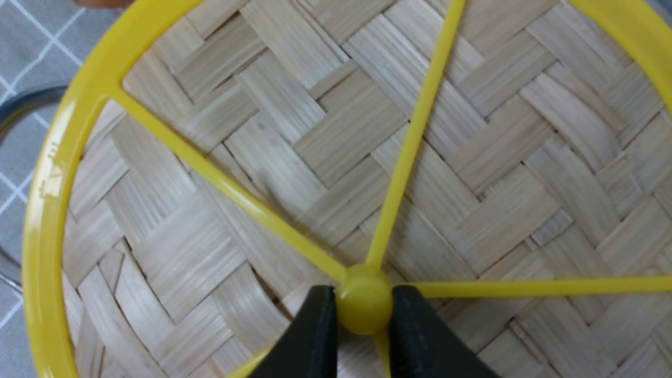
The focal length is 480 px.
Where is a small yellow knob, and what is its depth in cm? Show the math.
Pixel: (365, 290)
Endpoints: (362, 265), (366, 335)
Apparent span = √((366 − 362)² + (335 − 265)²) = 70 px
Real span ≈ 1.7 cm
Distance from the camera = focal length × real span ÷ apparent span = 480 × 1.7 ÷ 70 = 11.7 cm
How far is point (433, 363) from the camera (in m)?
0.080
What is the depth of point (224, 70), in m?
0.138
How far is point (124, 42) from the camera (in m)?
0.144
